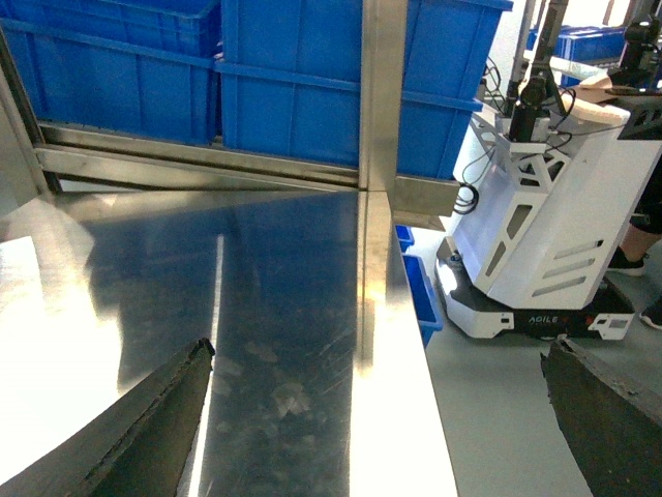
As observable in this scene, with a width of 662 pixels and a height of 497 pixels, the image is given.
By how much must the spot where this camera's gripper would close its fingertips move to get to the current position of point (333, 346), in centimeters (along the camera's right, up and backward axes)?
(-1.1, -6.3, -30.1)

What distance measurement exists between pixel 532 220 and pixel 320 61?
3.246 feet

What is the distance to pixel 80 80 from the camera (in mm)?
796

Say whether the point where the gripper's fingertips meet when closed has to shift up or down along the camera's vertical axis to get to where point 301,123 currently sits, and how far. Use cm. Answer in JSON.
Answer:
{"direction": "up", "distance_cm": 27.2}

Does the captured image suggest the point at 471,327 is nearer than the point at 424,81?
No

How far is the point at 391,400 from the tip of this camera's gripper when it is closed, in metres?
0.267

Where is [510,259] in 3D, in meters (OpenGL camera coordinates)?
(0.617, -0.004, -1.462)

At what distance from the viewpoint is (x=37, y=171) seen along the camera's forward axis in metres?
0.738

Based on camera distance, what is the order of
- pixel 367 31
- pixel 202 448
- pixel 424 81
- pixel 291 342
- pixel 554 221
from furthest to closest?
1. pixel 554 221
2. pixel 424 81
3. pixel 367 31
4. pixel 291 342
5. pixel 202 448

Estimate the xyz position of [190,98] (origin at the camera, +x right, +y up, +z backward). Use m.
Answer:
(-0.280, 0.308, -0.801)

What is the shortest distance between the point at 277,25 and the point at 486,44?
0.350m

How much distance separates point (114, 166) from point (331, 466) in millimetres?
667

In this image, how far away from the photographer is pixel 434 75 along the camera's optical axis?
721 mm

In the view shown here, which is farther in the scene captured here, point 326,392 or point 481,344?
point 481,344

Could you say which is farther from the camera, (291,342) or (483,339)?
(483,339)

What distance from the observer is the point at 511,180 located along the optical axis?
1396mm

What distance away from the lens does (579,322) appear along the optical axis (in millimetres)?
1486

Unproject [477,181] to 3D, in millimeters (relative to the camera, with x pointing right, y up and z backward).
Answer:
(560, 302, -1638)

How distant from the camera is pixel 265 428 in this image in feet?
1.061

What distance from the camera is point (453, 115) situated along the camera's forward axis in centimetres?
75.4

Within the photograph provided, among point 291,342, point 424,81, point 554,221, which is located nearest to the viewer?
point 291,342

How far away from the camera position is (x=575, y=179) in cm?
129.7

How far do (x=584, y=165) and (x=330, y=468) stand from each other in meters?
1.325

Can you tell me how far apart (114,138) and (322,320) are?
580mm

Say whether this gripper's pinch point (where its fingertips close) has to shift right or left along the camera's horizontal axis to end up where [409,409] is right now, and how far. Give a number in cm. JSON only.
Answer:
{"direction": "right", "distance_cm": 5.1}

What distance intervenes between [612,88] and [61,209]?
5.270 feet

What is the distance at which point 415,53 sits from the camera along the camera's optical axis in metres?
0.703
